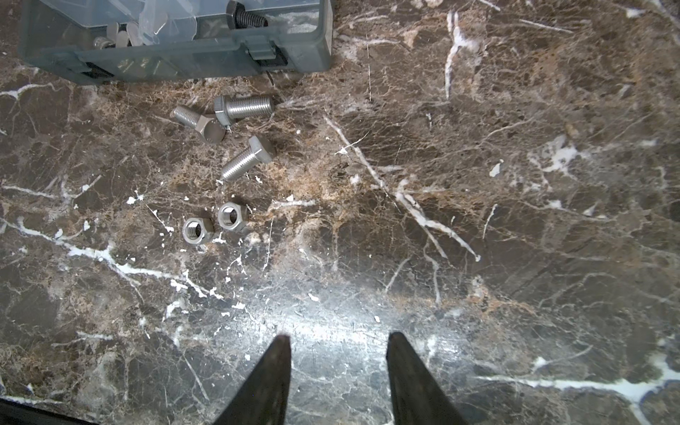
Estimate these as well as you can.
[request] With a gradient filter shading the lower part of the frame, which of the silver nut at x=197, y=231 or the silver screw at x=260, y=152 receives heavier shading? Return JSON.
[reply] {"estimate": "the silver nut"}
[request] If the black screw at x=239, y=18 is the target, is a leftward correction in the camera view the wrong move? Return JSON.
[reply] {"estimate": "no"}
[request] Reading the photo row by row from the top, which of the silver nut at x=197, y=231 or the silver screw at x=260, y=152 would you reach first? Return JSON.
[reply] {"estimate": "the silver screw"}
